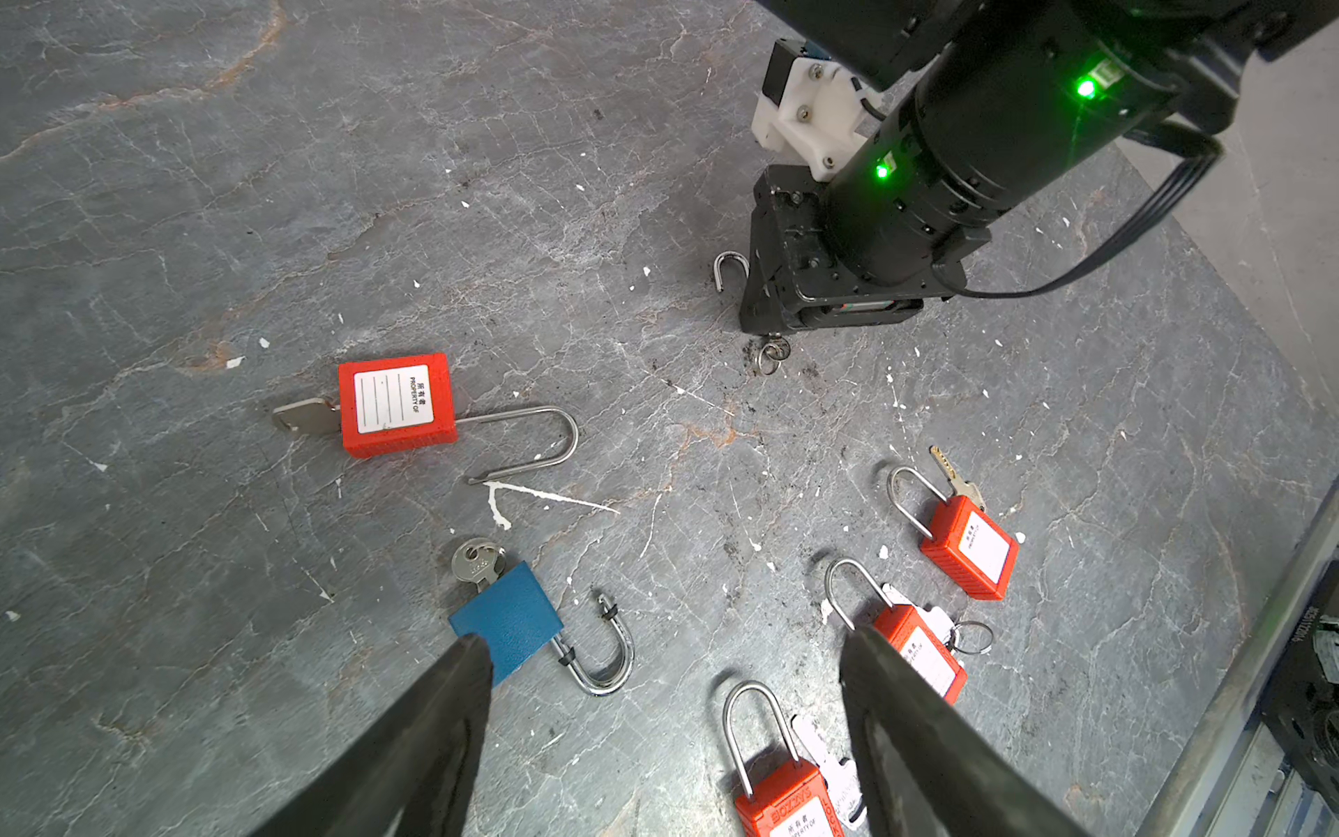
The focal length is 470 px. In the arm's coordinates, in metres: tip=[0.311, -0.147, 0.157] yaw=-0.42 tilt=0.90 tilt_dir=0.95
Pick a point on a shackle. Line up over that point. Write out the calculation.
Shackle: pixel (750, 684)
Where the gripper would land: (588, 639)
Gap right in the image ≈ 0.081 m
Gap up in the image ≈ -0.021 m
Image right, in the arm's axes = (cos(yaw), sin(yaw)) = (cos(-0.42), sin(-0.42)) = (0.913, -0.408)
Image up, in the arm's axes = (-sin(yaw), cos(yaw)) = (0.408, 0.913)
Move = gap right × image right + gap up × image up = 0.081 × (0.913, -0.408) + (-0.021) × (0.408, 0.913) = (0.065, -0.052) m
Target = tip + move = (0.311, -0.147) + (0.065, -0.052) = (0.376, -0.199) m
Length of the move = √(0.065² + (-0.052)²) = 0.083 m
Lined up to begin with (within 0.02 m)? 0.083 ≥ 0.02, so no
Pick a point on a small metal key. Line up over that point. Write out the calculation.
Small metal key: pixel (959, 483)
Where the gripper would land: (588, 639)
Gap right in the image ≈ 0.243 m
Gap up in the image ≈ 0.083 m
Image right, in the arm's axes = (cos(yaw), sin(yaw)) = (cos(-0.42), sin(-0.42)) = (0.913, -0.408)
Image up, in the arm's axes = (-sin(yaw), cos(yaw)) = (0.408, 0.913)
Move = gap right × image right + gap up × image up = 0.243 × (0.913, -0.408) + 0.083 × (0.408, 0.913) = (0.256, -0.023) m
Target = tip + move = (0.311, -0.147) + (0.256, -0.023) = (0.567, -0.170) m
Length of the move = √(0.256² + (-0.023)²) = 0.257 m
Lined up to begin with (within 0.02 m)? 0.257 ≥ 0.02, so no
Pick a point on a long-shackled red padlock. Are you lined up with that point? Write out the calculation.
Long-shackled red padlock: pixel (788, 806)
Where the gripper would land: (588, 639)
Gap right in the image ≈ 0.090 m
Gap up in the image ≈ -0.064 m
Image right, in the arm's axes = (cos(yaw), sin(yaw)) = (cos(-0.42), sin(-0.42)) = (0.913, -0.408)
Image up, in the arm's axes = (-sin(yaw), cos(yaw)) = (0.408, 0.913)
Move = gap right × image right + gap up × image up = 0.090 × (0.913, -0.408) + (-0.064) × (0.408, 0.913) = (0.056, -0.095) m
Target = tip + move = (0.311, -0.147) + (0.056, -0.095) = (0.367, -0.242) m
Length of the move = √(0.056² + (-0.095)²) = 0.110 m
Lined up (within 0.02 m)? 0.110 ≥ 0.02, so no
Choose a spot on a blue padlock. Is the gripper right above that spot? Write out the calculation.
Blue padlock: pixel (509, 614)
Where the gripper would land: (588, 639)
Gap right in the image ≈ -0.037 m
Gap up in the image ≈ 0.010 m
Image right, in the arm's axes = (cos(yaw), sin(yaw)) = (cos(-0.42), sin(-0.42)) = (0.913, -0.408)
Image up, in the arm's axes = (-sin(yaw), cos(yaw)) = (0.408, 0.913)
Move = gap right × image right + gap up × image up = -0.037 × (0.913, -0.408) + 0.010 × (0.408, 0.913) = (-0.030, 0.024) m
Target = tip + move = (0.311, -0.147) + (-0.030, 0.024) = (0.281, -0.123) m
Length of the move = √((-0.030)² + 0.024²) = 0.038 m
Lined up (within 0.02 m)? 0.038 ≥ 0.02, so no
